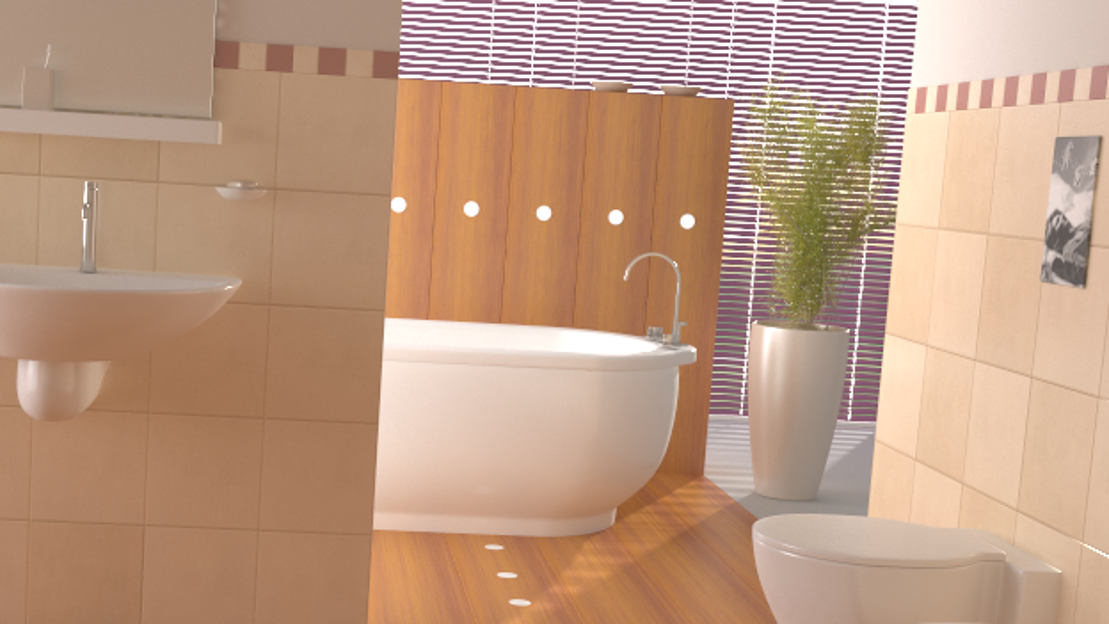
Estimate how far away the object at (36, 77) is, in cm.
348.5
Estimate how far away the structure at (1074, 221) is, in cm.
295.9
